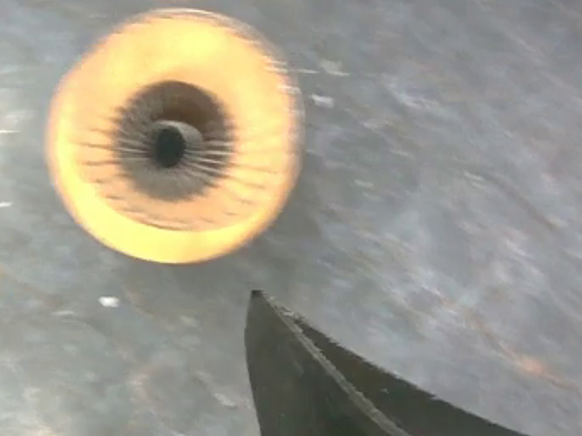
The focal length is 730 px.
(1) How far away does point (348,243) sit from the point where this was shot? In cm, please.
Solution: 52.6 cm
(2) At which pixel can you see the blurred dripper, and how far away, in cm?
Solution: (173,139), 36.0 cm
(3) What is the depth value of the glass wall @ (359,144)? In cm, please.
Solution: No glass wall in this image
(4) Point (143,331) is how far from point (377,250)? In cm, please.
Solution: 17.1 cm
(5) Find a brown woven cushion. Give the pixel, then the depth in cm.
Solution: Brown woven cushion not found
